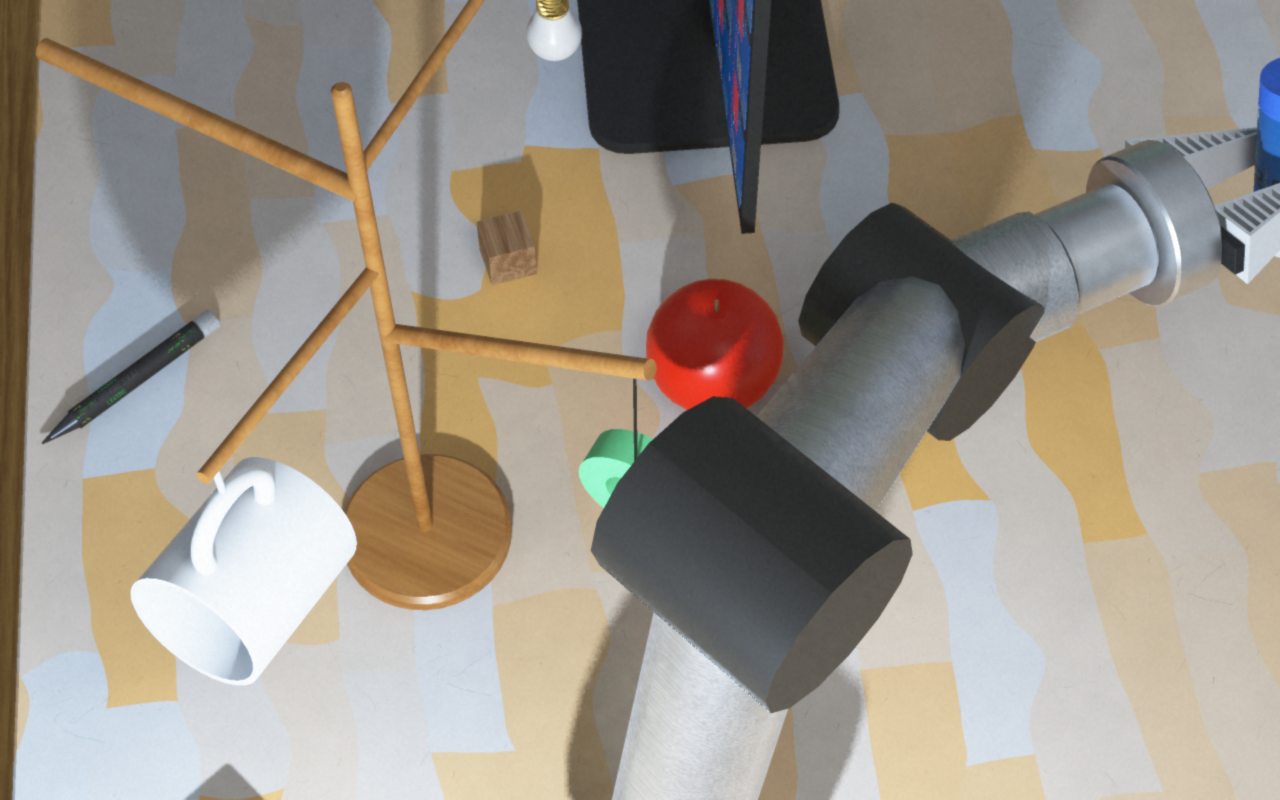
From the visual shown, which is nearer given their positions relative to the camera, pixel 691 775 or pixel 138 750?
pixel 691 775

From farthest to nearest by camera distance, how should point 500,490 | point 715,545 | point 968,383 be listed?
point 500,490
point 968,383
point 715,545

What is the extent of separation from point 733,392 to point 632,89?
0.28m

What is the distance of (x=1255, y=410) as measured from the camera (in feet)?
4.17

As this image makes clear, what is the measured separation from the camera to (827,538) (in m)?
0.72

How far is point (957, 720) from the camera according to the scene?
3.811 feet

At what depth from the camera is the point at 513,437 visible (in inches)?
49.70

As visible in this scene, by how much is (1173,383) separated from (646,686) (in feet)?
1.90

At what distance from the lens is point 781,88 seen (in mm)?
1397

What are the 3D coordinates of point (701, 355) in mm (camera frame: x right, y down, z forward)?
(36, -26, 1211)

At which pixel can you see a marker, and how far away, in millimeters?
(136, 374), 1273 millimeters

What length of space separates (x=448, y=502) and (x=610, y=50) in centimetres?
37.0

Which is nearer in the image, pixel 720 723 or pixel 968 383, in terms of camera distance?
pixel 720 723

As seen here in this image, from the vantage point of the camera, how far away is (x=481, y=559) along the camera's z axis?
3.943 feet

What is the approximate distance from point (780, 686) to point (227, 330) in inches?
26.15

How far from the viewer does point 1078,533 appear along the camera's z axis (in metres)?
1.23

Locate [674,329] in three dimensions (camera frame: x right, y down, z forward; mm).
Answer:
(20, -42, 1220)

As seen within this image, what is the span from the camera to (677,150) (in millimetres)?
1379
